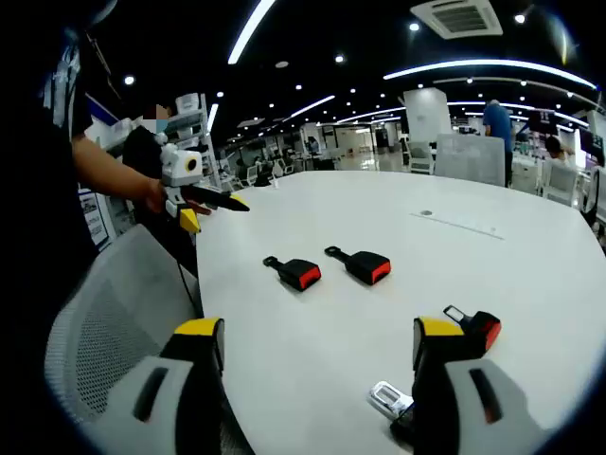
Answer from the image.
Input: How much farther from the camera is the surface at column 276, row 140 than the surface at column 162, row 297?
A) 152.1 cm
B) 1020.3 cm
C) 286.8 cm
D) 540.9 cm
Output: D
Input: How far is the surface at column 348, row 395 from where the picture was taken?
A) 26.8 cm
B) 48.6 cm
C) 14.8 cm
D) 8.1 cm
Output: C
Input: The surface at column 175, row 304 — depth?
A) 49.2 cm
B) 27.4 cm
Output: B
